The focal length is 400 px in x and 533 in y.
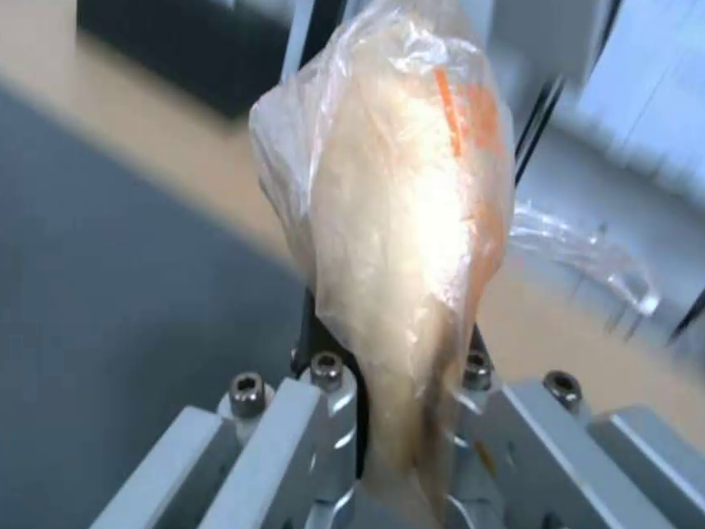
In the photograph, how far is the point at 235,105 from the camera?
444 millimetres

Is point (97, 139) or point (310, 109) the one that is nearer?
point (310, 109)

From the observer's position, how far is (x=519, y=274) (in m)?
0.46

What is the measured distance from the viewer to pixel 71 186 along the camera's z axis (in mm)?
256

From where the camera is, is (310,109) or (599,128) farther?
(599,128)

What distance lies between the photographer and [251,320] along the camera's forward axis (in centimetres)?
24.1

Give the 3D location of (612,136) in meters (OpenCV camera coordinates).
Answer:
(1.417, -0.522, 2.230)

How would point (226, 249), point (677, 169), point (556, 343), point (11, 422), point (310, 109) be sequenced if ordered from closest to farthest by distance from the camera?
1. point (310, 109)
2. point (11, 422)
3. point (226, 249)
4. point (556, 343)
5. point (677, 169)

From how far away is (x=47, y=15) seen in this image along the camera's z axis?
16.64 inches

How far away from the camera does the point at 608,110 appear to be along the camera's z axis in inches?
86.51

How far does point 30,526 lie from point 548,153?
9.073 feet

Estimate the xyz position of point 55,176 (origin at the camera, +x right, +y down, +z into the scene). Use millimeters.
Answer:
(-194, -43, 257)

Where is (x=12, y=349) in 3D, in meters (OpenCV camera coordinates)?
(-0.150, 0.028, 0.171)

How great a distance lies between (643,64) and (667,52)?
100 mm

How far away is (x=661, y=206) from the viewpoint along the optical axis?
2427 mm

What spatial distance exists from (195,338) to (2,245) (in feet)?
0.35

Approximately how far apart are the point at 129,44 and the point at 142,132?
156mm

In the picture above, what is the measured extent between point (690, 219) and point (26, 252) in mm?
3091

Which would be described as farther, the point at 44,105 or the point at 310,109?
the point at 44,105

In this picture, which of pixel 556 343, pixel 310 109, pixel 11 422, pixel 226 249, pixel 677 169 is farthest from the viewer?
pixel 677 169

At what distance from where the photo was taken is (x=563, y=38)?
1.33 m

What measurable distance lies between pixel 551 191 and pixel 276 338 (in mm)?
2691

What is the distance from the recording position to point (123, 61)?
0.42m
